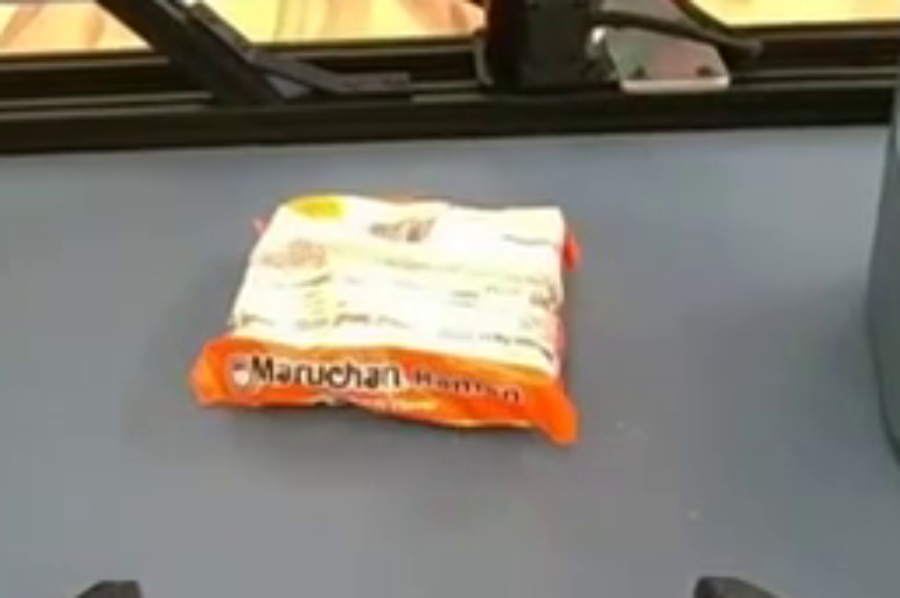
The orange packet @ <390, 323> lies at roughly 38.6 cm from the camera.
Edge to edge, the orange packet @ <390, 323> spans 11.5 cm.
